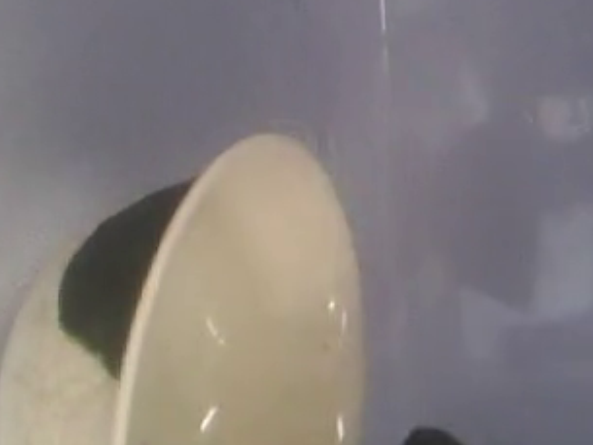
Could you estimate how far point [364, 111] is from the camera? 39.7 cm
Depth to point [506, 245], please. 39.4 cm
Between point [549, 253] and point [14, 195], which is further from where the shot was taken? Point [549, 253]
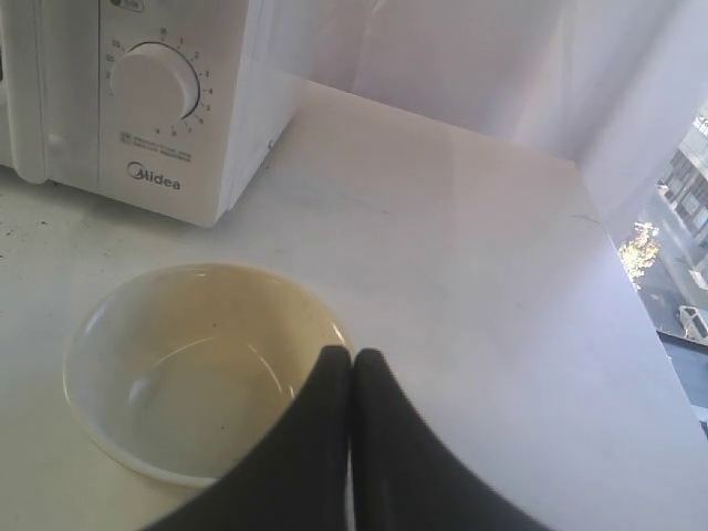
Could you estimate how far point [114, 99] is from the camera? 32.5 cm
Depth to point [64, 76], please. 31.5 cm
Between point [173, 376] and point [378, 514], which is further from where the shot was taken? Point [173, 376]
